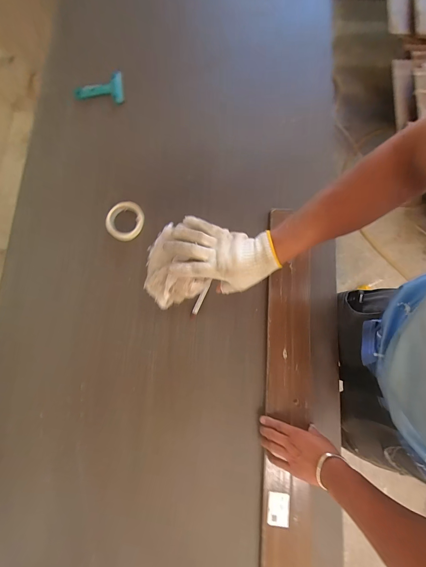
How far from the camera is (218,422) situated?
0.66 m

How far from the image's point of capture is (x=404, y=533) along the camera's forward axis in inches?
13.16

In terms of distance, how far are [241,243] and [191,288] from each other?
0.12 metres

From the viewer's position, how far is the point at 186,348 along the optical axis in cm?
71.7

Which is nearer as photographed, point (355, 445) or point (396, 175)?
point (396, 175)

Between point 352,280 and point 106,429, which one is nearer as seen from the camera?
point 106,429

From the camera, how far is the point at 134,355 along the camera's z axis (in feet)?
2.25

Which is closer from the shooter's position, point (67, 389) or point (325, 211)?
point (325, 211)

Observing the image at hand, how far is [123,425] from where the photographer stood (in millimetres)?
625

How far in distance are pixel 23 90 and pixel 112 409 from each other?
1.86 meters

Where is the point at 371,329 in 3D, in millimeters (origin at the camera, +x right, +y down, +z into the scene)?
(301, 87, 513)

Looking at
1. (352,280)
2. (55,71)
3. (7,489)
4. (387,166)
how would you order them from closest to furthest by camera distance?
(387,166) → (7,489) → (55,71) → (352,280)

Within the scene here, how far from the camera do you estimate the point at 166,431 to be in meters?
0.64

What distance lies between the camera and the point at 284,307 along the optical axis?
635 mm

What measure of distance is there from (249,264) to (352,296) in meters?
0.31

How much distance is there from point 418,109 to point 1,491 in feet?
5.72

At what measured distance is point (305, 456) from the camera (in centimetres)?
50.9

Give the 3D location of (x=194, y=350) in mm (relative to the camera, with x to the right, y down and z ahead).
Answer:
(-48, 179, 719)

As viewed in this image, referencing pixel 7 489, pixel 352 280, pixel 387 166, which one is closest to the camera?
pixel 387 166

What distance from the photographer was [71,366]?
66.1 centimetres

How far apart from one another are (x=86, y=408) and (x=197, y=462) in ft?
0.95

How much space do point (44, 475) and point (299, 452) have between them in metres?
0.55

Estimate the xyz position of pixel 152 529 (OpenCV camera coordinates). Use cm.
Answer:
(-13.4, 54.3, 59.8)
